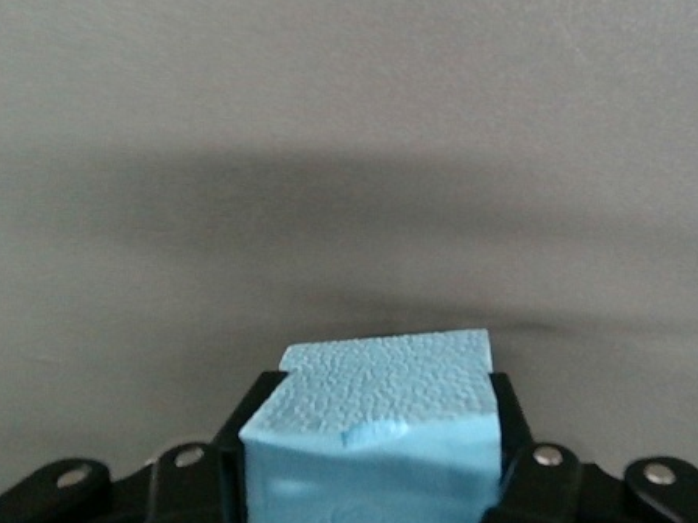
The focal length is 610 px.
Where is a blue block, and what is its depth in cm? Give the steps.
Position in the image: (373, 445)
Edges: (247, 464), (499, 447)
Span in pixels = sqrt((499 - 247)^2 + (464 - 447)^2) = 253 px
Real span ≈ 5.0 cm
Distance = focal length * real span / span in pixels = 610 * 5.0 / 253 = 12.1 cm
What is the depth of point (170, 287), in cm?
20.6
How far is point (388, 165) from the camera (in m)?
0.190
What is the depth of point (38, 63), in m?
0.195
